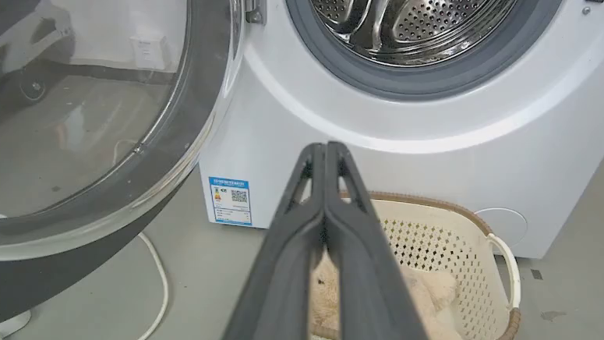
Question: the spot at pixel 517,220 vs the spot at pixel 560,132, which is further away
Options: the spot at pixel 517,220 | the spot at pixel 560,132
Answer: the spot at pixel 517,220

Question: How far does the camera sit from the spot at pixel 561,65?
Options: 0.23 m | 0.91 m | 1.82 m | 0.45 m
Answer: 0.45 m

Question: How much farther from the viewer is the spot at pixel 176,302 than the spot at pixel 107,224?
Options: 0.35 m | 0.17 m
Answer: 0.35 m

